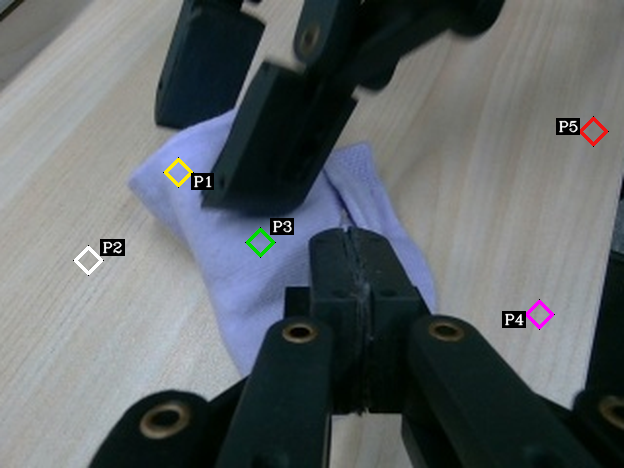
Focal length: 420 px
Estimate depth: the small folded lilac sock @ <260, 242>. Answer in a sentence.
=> Along the camera's viewing axis, the small folded lilac sock @ <260, 242> is 11.5 cm out.
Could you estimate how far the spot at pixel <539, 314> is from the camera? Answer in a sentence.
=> From the lens, the spot at pixel <539, 314> is about 12.7 cm away.
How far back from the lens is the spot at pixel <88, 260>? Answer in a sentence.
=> Seen from the camera, the spot at pixel <88, 260> lies at a depth of 13.8 cm.
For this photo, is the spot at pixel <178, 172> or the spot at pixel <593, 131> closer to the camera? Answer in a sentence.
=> Between the spot at pixel <178, 172> and the spot at pixel <593, 131>, the one more in the foreground is the spot at pixel <178, 172>.
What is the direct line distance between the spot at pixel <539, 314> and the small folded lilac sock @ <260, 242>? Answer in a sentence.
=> The distance from the spot at pixel <539, 314> to the small folded lilac sock @ <260, 242> is 8.6 cm.
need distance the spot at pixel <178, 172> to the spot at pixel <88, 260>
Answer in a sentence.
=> As the crow flies, the spot at pixel <178, 172> to the spot at pixel <88, 260> is 4.6 cm.
